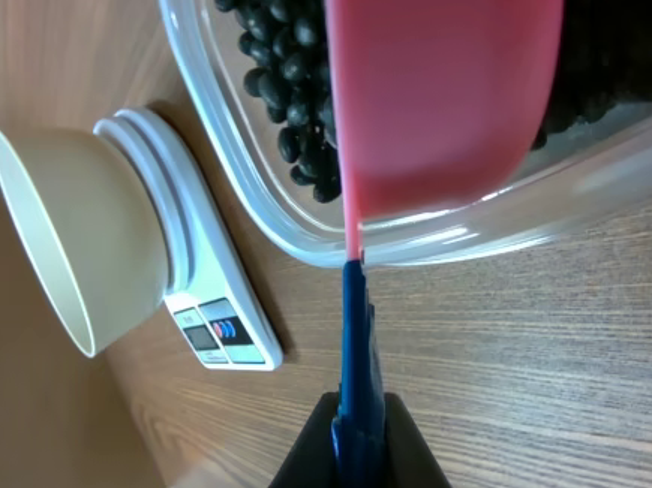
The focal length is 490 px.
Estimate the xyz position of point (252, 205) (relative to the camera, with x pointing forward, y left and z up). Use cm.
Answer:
(15.4, 2.3, 1.2)

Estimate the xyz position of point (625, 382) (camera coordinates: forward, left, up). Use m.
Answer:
(0.156, -0.101, -0.047)

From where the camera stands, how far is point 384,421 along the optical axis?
0.076m

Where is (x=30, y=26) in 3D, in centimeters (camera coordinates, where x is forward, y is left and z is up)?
(55.8, 32.6, 24.2)

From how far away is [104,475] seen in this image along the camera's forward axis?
1.009m

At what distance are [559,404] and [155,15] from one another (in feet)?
1.056

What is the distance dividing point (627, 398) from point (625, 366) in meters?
0.013

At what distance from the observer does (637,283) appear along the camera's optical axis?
0.141m

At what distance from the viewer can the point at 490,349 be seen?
0.198 meters

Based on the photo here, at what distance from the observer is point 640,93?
8.5 cm

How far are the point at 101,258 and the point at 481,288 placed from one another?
222 mm

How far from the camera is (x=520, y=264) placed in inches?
6.77

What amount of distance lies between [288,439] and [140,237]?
211 mm

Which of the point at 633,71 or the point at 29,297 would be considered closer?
the point at 633,71

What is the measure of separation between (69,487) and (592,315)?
1.099 meters

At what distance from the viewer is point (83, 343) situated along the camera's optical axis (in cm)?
38.0

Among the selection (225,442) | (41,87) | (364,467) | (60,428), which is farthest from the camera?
(60,428)

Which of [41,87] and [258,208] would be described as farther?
[41,87]

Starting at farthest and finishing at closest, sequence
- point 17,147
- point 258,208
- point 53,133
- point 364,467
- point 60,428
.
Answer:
point 60,428 → point 53,133 → point 17,147 → point 258,208 → point 364,467

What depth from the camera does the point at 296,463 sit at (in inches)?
2.61

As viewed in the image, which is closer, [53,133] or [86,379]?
[53,133]

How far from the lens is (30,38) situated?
0.577 meters

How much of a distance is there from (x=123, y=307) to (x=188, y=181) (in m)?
0.091
